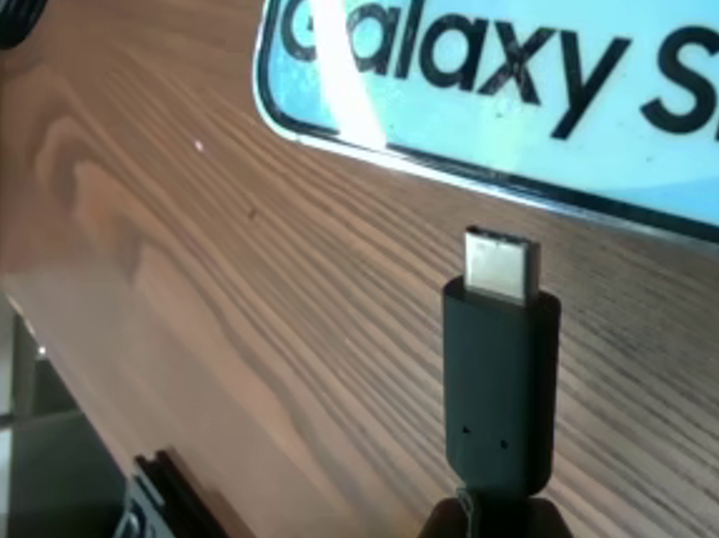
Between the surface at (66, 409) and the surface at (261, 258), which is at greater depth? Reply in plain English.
Checking the surface at (66, 409) against the surface at (261, 258), the farther from the camera turns out to be the surface at (66, 409).

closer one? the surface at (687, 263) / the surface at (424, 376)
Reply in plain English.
From the camera's viewpoint, the closer of the surface at (687, 263) and the surface at (424, 376) is the surface at (687, 263).

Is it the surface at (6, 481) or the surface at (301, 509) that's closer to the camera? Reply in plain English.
Checking the surface at (6, 481) against the surface at (301, 509), the one with less depth is the surface at (301, 509).

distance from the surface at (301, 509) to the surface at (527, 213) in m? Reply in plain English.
The Euclidean distance from the surface at (301, 509) to the surface at (527, 213) measures 0.210 metres.

